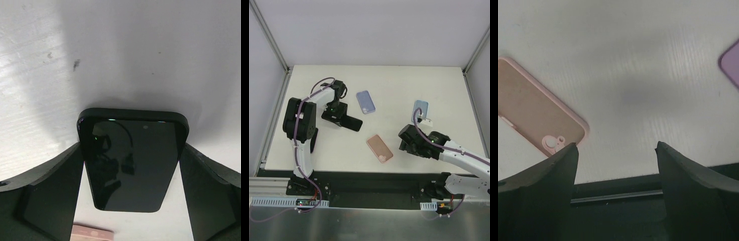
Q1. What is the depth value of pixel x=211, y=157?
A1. 5.8 inches

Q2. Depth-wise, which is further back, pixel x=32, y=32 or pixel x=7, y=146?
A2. Pixel x=7, y=146

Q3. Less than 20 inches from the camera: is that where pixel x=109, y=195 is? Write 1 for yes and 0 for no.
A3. 1

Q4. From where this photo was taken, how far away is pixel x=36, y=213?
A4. 2.9 inches

